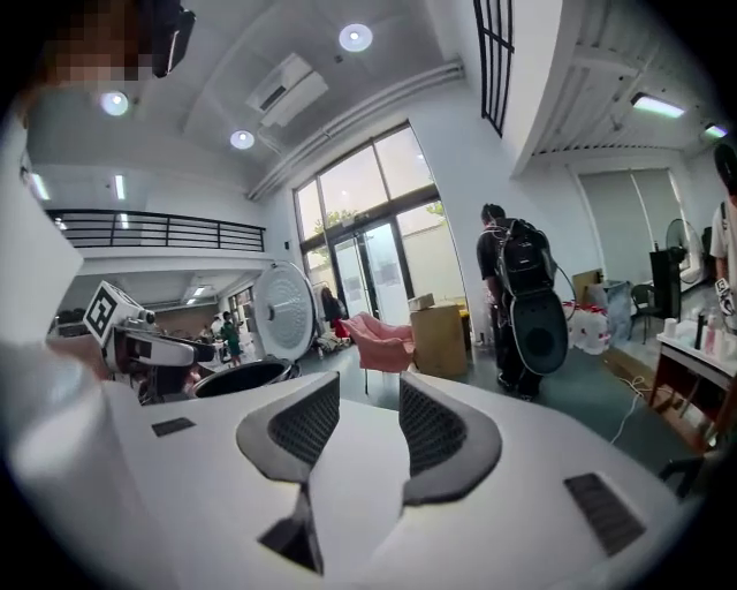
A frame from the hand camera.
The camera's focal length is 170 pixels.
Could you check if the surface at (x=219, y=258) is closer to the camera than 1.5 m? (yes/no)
No

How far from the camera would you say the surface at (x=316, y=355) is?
About 3.50 m

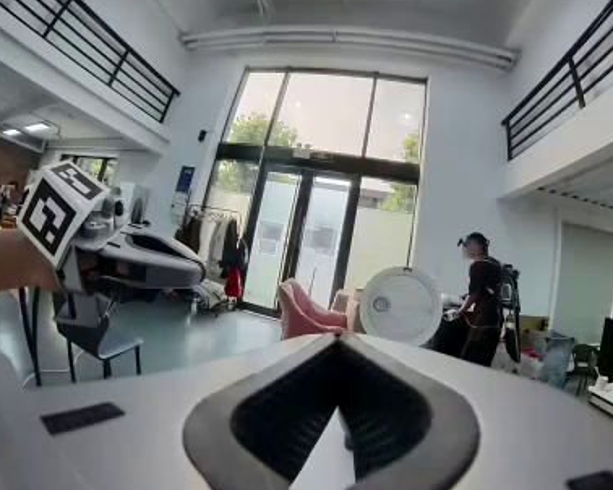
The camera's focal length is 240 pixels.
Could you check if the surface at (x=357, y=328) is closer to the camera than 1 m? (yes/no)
No

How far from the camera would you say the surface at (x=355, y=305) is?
About 2.28 m

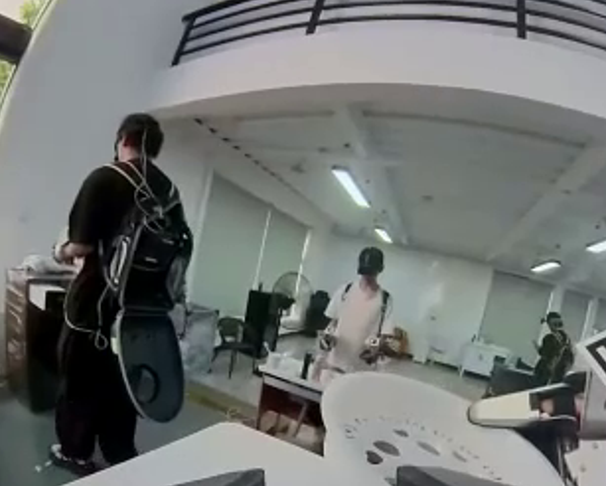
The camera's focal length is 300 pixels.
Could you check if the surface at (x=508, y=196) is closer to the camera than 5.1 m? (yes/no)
Yes

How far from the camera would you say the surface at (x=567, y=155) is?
About 1.99 m

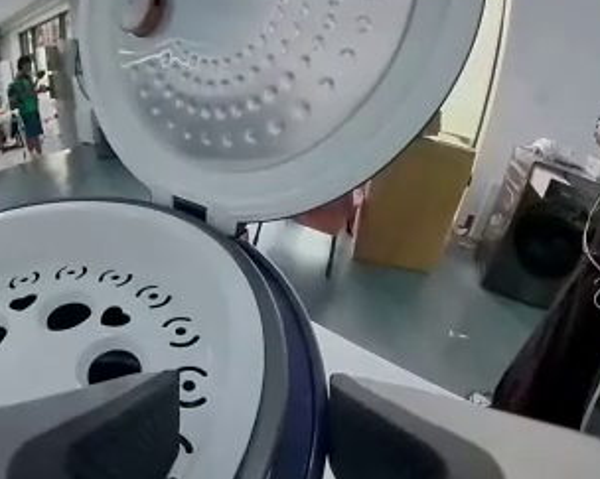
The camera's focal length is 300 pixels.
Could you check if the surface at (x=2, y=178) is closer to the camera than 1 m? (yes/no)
No

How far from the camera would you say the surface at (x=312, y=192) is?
About 0.14 m

